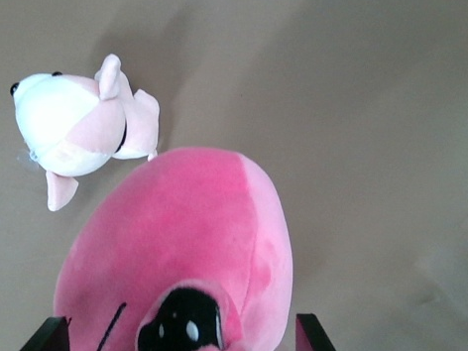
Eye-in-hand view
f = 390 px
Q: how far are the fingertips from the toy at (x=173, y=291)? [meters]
about 0.017 m
